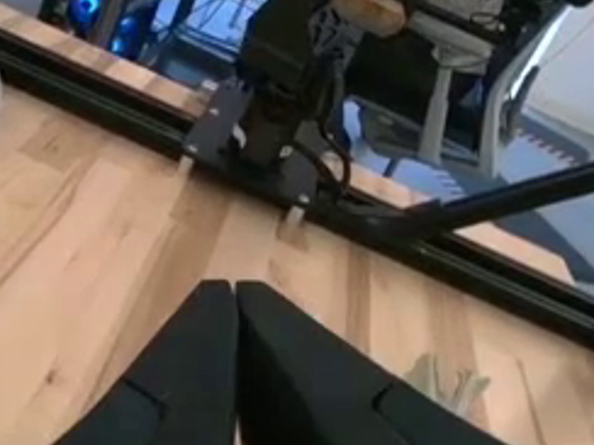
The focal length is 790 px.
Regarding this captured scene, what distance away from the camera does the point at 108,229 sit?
1.856 feet

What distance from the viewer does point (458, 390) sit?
60.0 centimetres

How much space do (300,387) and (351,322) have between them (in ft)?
1.785

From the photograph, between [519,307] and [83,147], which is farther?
[519,307]

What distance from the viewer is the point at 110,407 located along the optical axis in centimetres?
6.8

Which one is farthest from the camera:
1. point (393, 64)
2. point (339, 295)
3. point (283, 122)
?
point (393, 64)

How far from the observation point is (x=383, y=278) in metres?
0.697

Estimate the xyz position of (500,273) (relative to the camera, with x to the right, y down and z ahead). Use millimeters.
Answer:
(183, 46, 775)

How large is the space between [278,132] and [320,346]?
62.1 cm

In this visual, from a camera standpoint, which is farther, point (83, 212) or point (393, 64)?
point (393, 64)

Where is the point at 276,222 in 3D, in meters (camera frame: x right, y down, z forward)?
(-0.020, -0.001, 0.696)

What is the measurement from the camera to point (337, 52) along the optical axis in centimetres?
68.0

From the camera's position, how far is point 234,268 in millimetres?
604

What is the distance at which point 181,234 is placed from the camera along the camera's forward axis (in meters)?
0.609

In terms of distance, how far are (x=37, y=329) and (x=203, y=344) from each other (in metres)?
0.392

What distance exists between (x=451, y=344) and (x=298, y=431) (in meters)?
0.597

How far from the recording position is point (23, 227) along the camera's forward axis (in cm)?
52.1

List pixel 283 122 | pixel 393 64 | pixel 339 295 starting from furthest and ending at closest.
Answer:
pixel 393 64 → pixel 283 122 → pixel 339 295

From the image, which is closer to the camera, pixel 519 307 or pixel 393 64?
pixel 519 307

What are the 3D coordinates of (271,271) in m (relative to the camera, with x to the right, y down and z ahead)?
(-0.022, 0.037, 0.625)

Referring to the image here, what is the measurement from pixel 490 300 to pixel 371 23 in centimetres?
127.7

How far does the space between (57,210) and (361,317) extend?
245 millimetres

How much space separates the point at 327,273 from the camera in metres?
0.660
